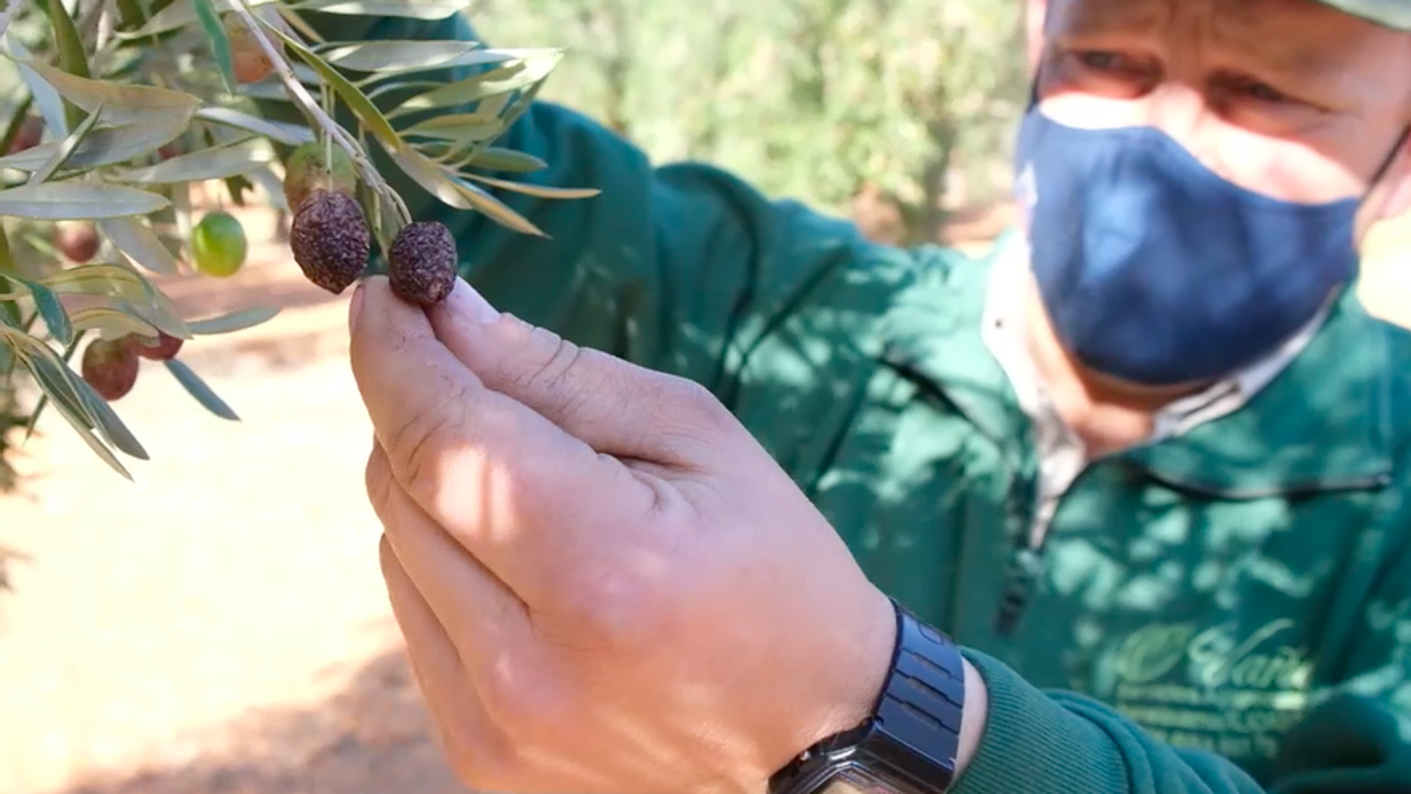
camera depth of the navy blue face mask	86.1 centimeters
